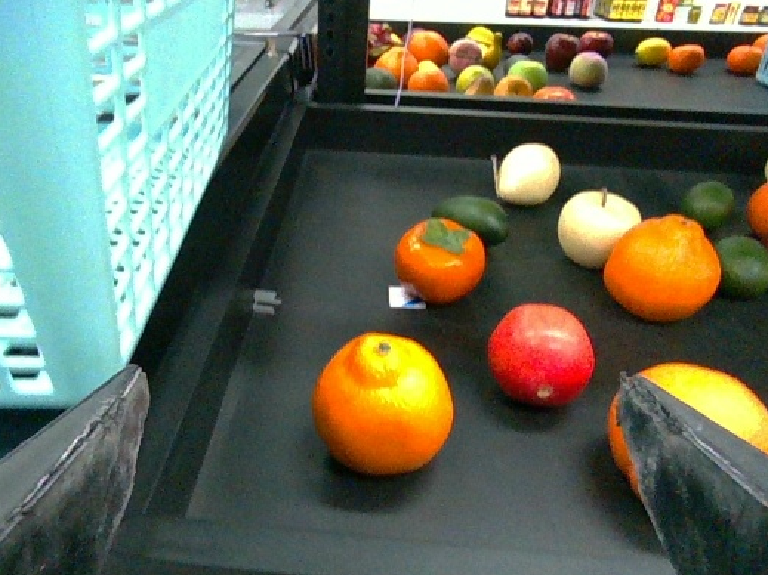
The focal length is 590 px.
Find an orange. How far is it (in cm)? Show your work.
Position in the image: (384, 402)
Edge pixels: (383, 333), (383, 475)
Span in pixels = 475 − 333 = 142 px
True span ≈ 9.7 cm
Depth = focal length × true span ÷ span in pixels = 590 × 9.7 ÷ 142 = 40.3 cm
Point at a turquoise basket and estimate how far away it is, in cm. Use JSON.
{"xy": [21, 126], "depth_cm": 17.2}
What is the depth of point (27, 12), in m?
0.158
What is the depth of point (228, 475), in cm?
42.5
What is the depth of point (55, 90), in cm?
17.2
